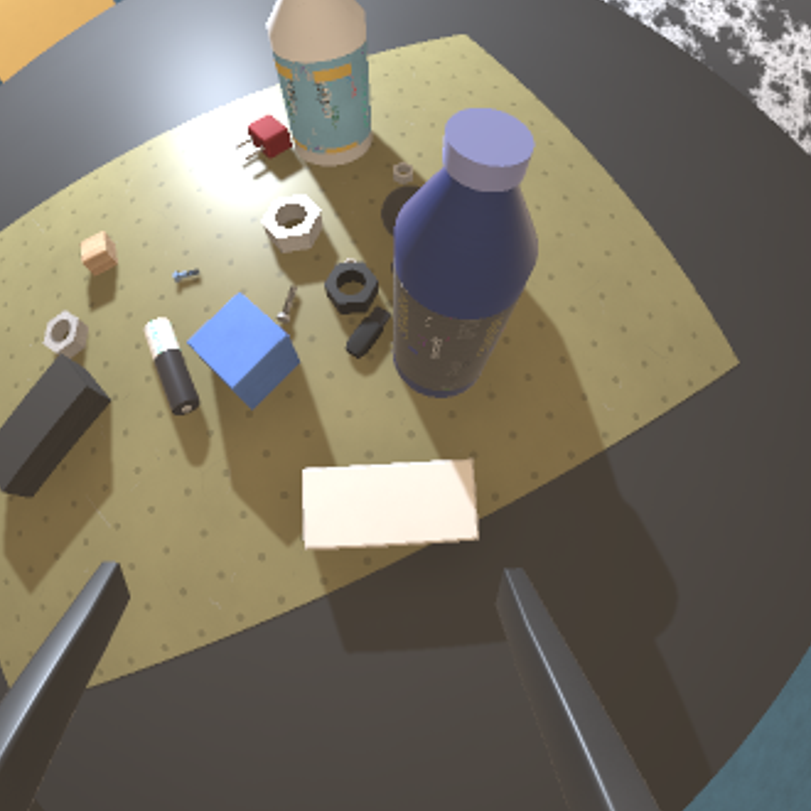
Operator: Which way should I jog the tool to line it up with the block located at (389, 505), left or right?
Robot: Right
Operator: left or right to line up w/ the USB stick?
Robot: Right
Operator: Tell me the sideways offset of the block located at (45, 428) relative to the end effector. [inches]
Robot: 8.0 in left
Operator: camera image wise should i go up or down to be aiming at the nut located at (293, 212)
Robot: Up
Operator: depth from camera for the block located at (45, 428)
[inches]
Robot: 11.6 in
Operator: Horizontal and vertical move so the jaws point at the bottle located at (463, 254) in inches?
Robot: 2.1 in right, 2.7 in up
